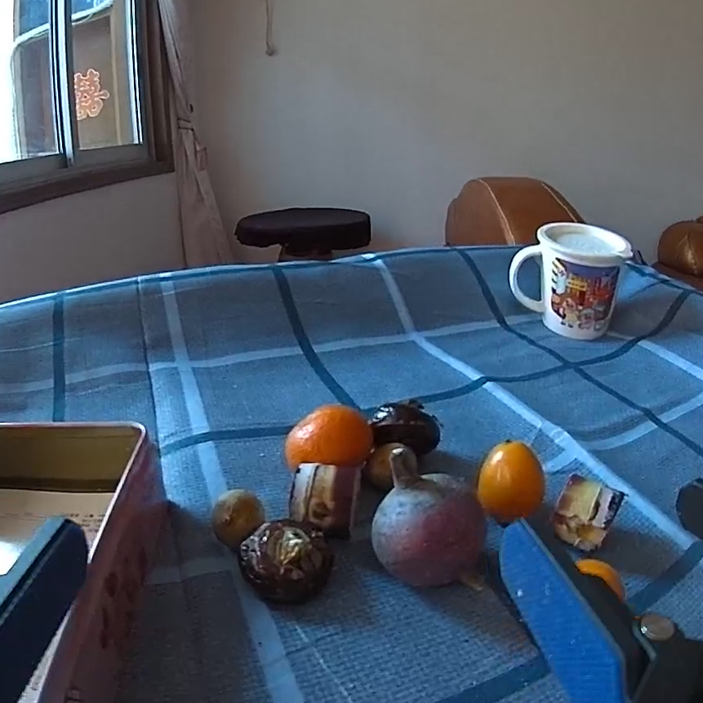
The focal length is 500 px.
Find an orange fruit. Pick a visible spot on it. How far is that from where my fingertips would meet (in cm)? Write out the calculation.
Where the fingertips would meet: at (290, 509), depth: about 13.1 cm
Orange fruit: at (331, 433), depth: about 25.8 cm
Forward = object depth - fingertip depth = 25.8 - 13.1 = 12.7 cm
Right of the fingertips: about 2.1 cm
Down from the fingertips: about -0.7 cm
Distance = sqrt(forward^2 + right^2 + down^2) = sqrt(12.7^2 + 2.1^2 + (-0.7)^2) = 12.9 cm
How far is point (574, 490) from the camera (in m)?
0.206
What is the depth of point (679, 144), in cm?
181.0
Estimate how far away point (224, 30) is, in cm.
212.3
